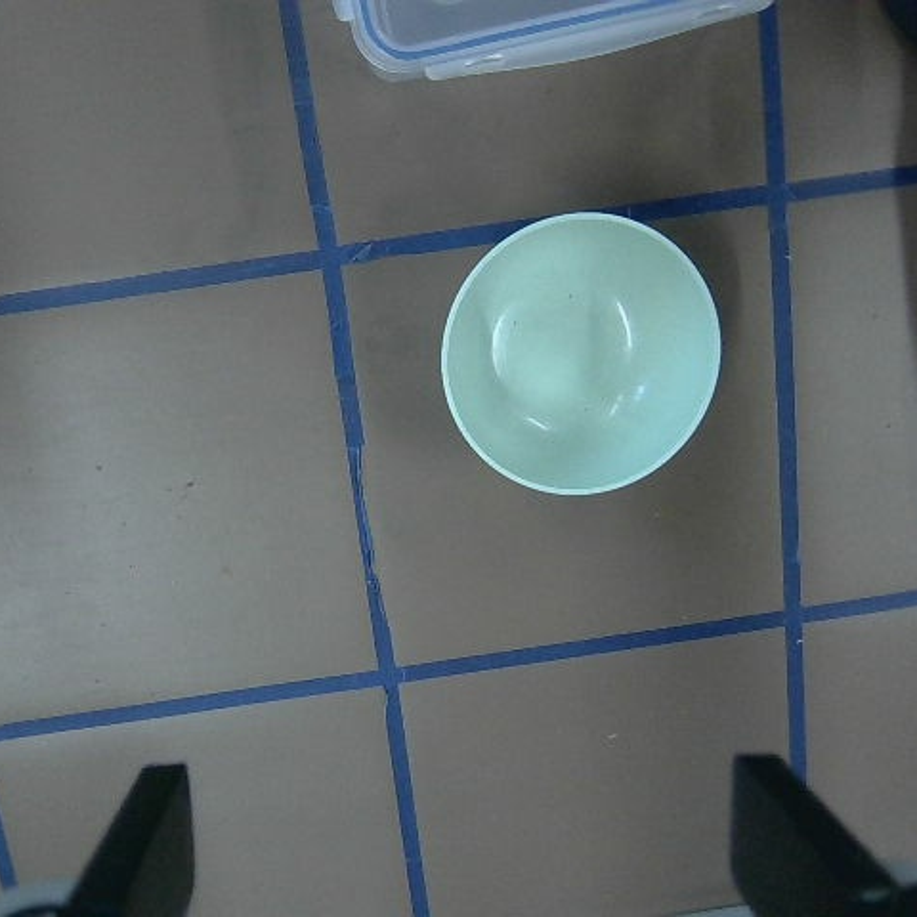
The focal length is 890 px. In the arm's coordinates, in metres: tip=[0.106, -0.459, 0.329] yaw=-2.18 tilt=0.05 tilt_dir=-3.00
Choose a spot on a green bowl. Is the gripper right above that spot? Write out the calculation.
Green bowl: pixel (583, 335)
Where the gripper would land: (392, 474)
Error right in the image ≈ 0.105 m
Error up in the image ≈ 0.075 m
Image right, in the arm's axes = (cos(yaw), sin(yaw)) = (cos(-2.18), sin(-2.18)) = (-0.572, -0.820)
Image up, in the arm's axes = (-sin(yaw), cos(yaw)) = (0.820, -0.572)
Move = error right · image right + error up · image up = 0.105 · (-0.572, -0.820) + 0.075 · (0.820, -0.572) = (0.001, -0.129) m
Goal = tip + move = (0.106, -0.459) + (0.001, -0.129) = (0.107, -0.588) m
Distance to move = √(0.001² + (-0.129)²) = 0.129 m
Lined up (within 0.02 m)? 0.129 ≥ 0.02, so no
